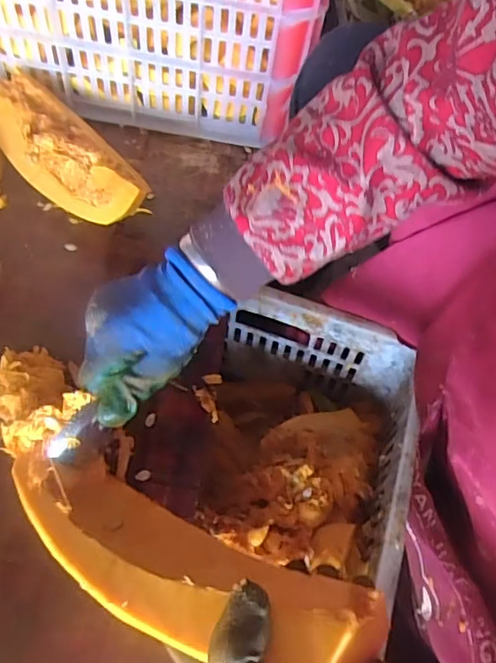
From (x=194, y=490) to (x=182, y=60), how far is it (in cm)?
47.2

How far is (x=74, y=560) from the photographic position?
0.312 m

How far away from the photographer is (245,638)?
24.9 cm

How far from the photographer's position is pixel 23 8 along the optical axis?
572 mm

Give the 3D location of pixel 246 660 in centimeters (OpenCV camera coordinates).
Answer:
(0.0, 14.6, 24.3)

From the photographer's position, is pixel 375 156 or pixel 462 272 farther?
pixel 462 272

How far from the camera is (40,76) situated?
0.640m

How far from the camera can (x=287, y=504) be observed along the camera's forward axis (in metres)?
0.510

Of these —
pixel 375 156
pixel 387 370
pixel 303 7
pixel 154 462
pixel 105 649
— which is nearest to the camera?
pixel 375 156

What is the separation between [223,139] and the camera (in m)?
0.691

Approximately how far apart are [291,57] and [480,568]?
0.547 metres

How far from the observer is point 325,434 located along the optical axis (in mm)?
614

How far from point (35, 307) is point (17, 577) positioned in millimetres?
238

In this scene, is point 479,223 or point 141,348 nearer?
point 141,348

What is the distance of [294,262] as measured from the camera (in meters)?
0.366

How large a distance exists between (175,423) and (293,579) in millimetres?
185

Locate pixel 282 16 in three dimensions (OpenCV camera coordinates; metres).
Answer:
(0.035, -0.327, 0.543)

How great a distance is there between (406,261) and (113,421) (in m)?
0.277

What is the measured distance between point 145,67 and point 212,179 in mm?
148

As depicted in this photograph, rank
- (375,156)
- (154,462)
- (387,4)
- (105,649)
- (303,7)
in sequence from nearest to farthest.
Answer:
1. (375,156)
2. (105,649)
3. (154,462)
4. (303,7)
5. (387,4)

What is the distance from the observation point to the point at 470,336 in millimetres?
369

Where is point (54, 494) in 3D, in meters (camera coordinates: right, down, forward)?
(-0.126, 0.106, 0.352)

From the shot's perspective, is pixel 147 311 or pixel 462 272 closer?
pixel 147 311
